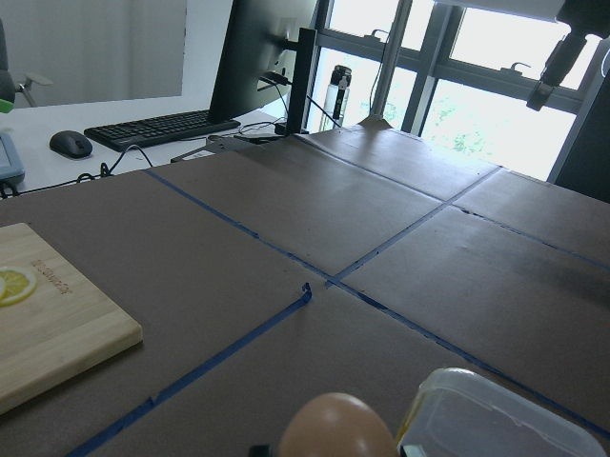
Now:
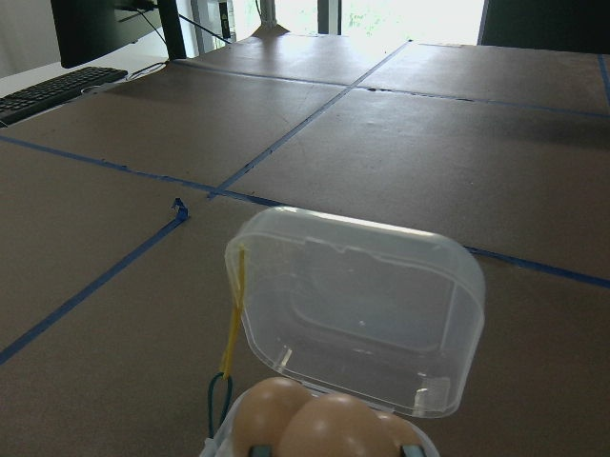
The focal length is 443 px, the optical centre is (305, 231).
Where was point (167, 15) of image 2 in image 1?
[295, 91]
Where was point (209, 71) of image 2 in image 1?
[323, 153]
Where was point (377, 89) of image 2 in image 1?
[471, 213]
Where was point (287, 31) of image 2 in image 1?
[390, 127]
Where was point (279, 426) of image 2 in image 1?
out of view
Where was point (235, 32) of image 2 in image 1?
[344, 116]
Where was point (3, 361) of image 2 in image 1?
[174, 392]
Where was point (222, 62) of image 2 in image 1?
[334, 146]
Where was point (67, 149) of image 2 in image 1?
[208, 202]
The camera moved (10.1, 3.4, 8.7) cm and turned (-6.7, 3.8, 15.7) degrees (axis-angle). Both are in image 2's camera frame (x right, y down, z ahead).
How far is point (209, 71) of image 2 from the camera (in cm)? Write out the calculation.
Match in image 1: (323, 153)
Lens distortion: small
Without the rotation = (323, 153) rotated by (6.7, -3.8, -15.7) degrees = (264, 101)
Shift in x = 264 - 209 = 55 px
Pixels from centre = 264 - 305 = -41 px
Depth = (focal length * move right - pixels from centre * move ahead) / shift = (443 * 10.1 - (-41) * 8.7) / 55 = (4474.3 - (-356.7)) / 55 = 4831 / 55 = 87.8 cm
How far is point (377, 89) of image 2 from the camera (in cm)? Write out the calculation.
Match in image 1: (471, 213)
Lens distortion: small
Without the rotation = (471, 213) rotated by (6.7, -3.8, -15.7) degrees = (423, 122)
Shift in x = 423 - 377 = 46 px
Pixels from centre = 423 - 305 = 118 px
Depth = (focal length * move right - pixels from centre * move ahead) / shift = (443 * 10.1 - 118 * 8.7) / 46 = (4474.3 - 1026.6) / 46 = 3447.7 / 46 = 75.0 cm
